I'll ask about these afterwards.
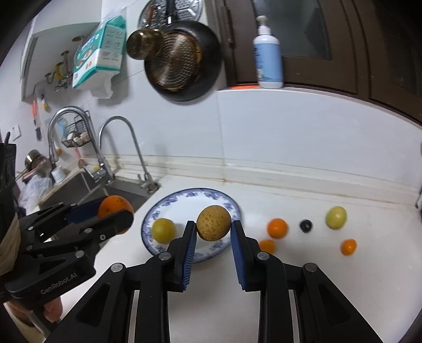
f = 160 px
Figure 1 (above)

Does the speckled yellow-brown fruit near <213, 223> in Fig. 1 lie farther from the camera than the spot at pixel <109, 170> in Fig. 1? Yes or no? No.
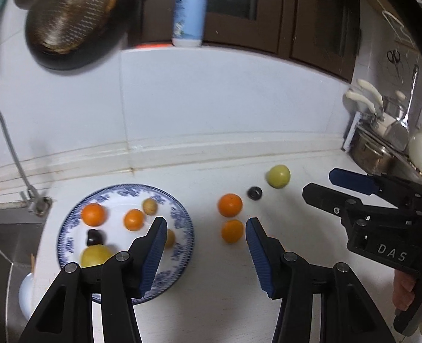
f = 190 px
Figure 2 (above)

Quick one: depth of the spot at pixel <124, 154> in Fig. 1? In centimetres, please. 62.1 cm.
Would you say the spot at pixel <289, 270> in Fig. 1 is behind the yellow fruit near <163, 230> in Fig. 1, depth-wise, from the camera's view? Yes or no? No.
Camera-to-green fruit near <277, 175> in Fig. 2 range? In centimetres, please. 34.9 cm.
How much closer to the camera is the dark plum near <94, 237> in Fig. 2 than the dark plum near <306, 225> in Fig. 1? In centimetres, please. 5.9 cm.
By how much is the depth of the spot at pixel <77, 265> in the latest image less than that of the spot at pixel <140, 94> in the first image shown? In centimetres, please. 36.5 cm.
